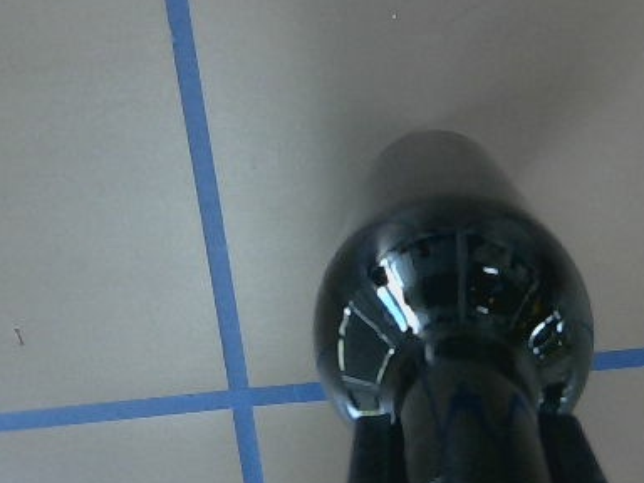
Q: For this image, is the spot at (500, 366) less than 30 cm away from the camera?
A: Yes.
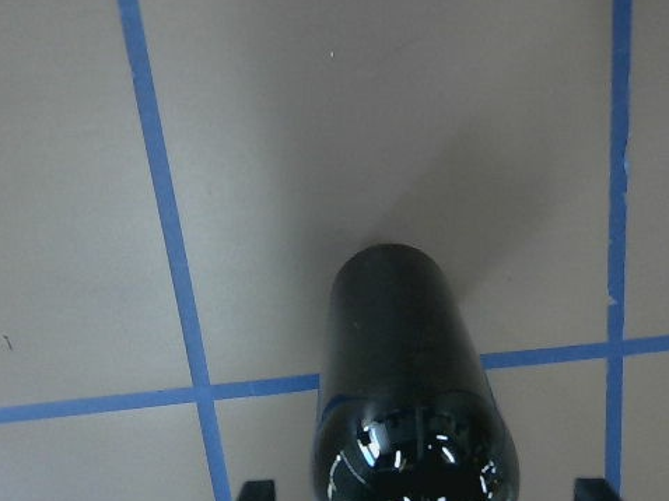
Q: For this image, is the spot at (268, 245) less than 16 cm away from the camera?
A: No.
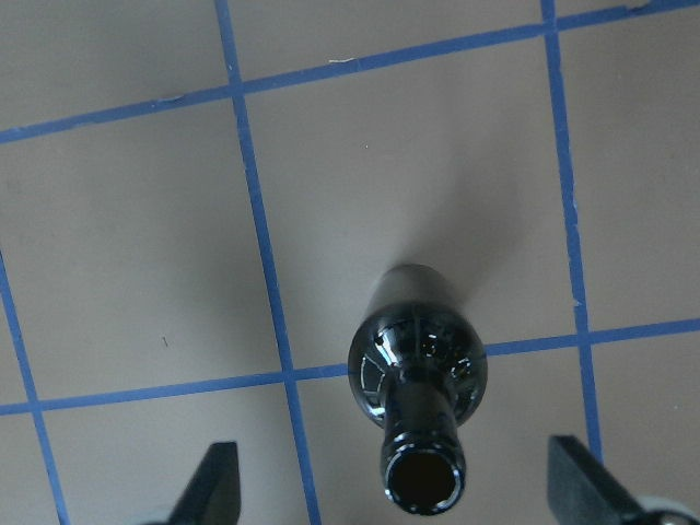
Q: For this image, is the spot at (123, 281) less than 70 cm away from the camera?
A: Yes.
